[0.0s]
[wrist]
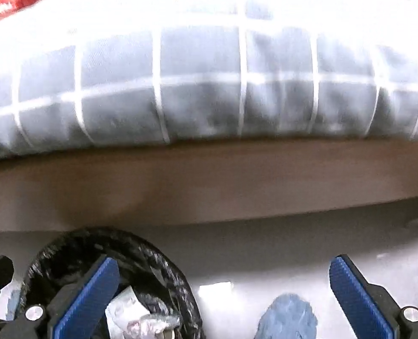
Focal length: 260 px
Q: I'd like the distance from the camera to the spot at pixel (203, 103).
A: 14.8 centimeters
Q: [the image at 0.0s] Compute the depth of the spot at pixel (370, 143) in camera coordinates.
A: 21.2 centimeters
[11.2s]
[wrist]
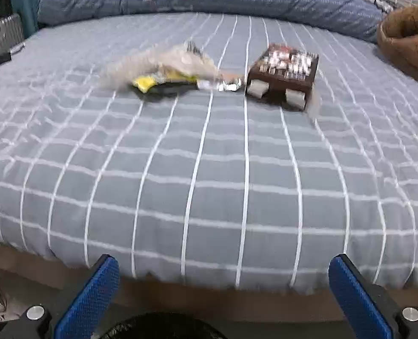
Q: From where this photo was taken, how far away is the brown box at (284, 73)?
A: 34.1 centimeters
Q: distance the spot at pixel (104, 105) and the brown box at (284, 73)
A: 26.0 centimeters
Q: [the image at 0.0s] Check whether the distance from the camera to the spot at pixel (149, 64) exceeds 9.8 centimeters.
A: yes
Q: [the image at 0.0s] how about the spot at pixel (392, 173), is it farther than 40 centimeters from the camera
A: no
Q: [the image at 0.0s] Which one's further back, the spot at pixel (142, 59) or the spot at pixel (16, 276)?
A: the spot at pixel (16, 276)
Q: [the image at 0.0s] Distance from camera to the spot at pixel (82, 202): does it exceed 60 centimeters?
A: no
